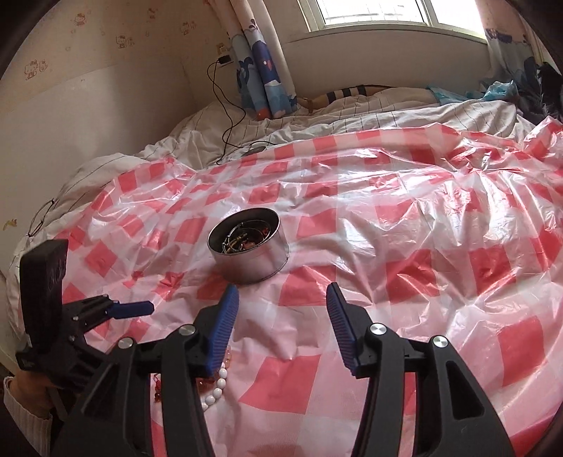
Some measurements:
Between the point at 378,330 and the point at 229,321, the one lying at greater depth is the point at 229,321.
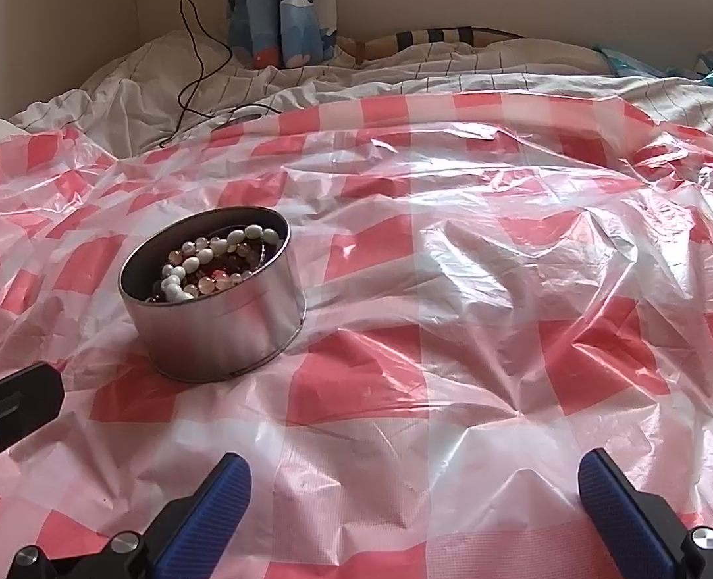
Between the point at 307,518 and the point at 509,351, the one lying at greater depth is the point at 509,351.
